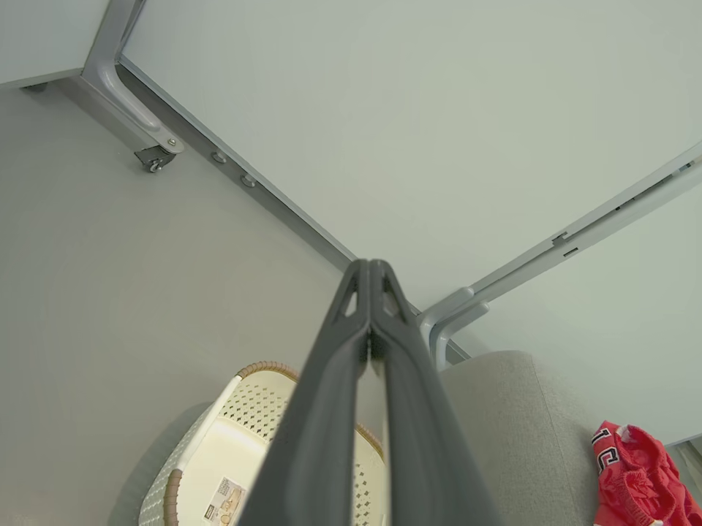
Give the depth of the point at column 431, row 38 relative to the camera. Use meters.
0.625
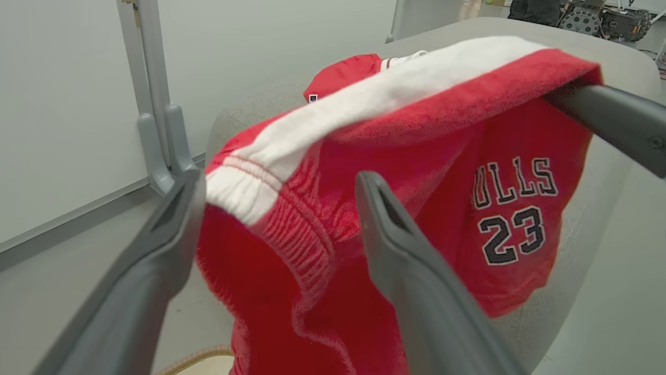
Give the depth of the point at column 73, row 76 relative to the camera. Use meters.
0.608
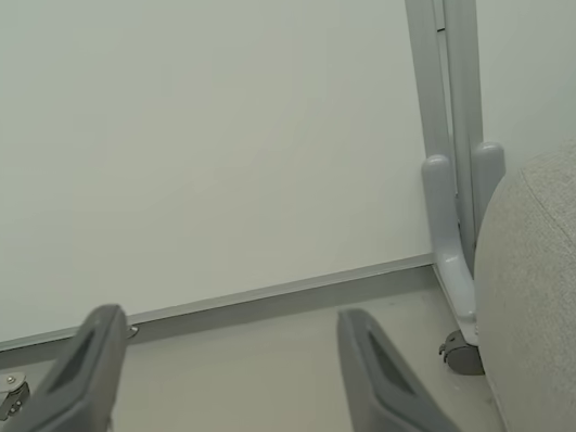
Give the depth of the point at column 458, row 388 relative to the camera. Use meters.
0.709
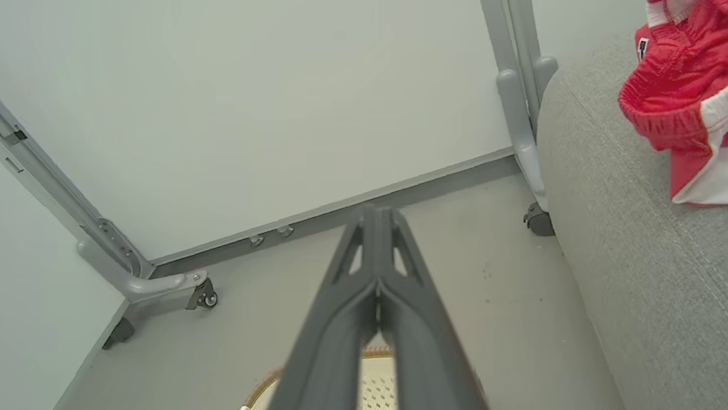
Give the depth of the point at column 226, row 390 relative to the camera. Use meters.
0.774
